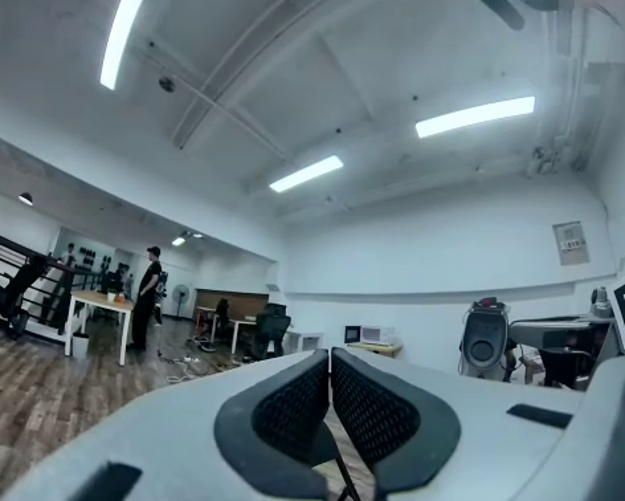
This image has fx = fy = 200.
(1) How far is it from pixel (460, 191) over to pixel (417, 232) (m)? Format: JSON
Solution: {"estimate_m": 0.893}
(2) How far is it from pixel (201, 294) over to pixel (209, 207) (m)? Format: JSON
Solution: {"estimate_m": 3.657}
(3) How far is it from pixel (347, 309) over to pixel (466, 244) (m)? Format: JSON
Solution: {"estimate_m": 2.064}
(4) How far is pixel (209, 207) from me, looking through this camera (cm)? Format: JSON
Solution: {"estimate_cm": 329.7}
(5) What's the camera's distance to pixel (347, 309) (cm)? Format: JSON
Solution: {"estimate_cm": 323.8}
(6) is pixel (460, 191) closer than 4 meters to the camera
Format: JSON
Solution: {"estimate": true}
